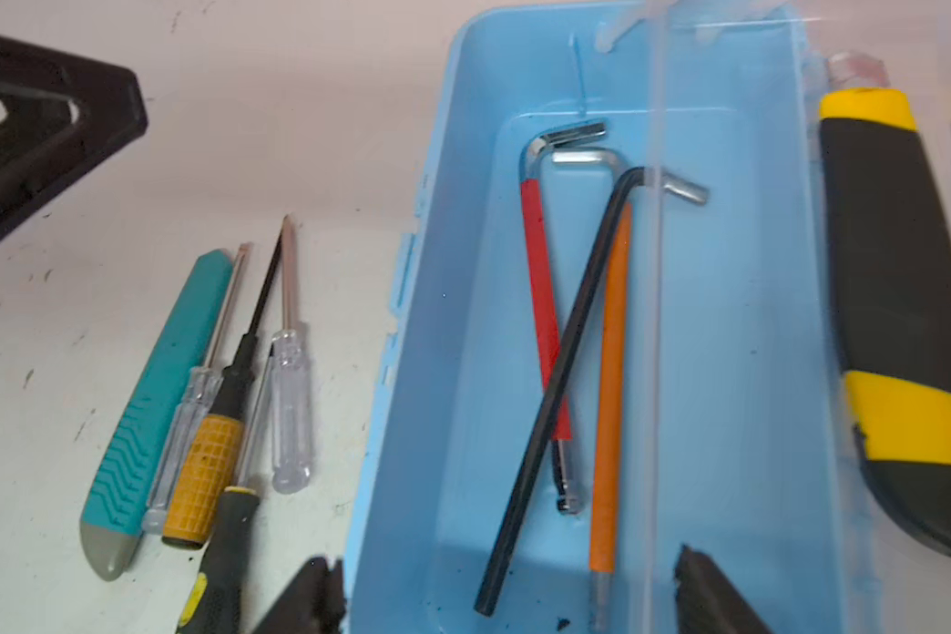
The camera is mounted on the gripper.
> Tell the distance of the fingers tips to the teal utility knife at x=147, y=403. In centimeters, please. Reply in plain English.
Close to 28.6 centimeters.
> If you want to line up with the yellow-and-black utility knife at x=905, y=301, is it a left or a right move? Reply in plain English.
My answer: right.
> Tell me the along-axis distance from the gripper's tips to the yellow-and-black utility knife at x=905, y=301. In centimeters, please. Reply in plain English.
Still 9.0 centimeters.
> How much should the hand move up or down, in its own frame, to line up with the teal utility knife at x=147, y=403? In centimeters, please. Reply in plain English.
Go 12.6 centimeters down.
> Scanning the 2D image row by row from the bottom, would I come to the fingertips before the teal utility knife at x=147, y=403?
Yes.
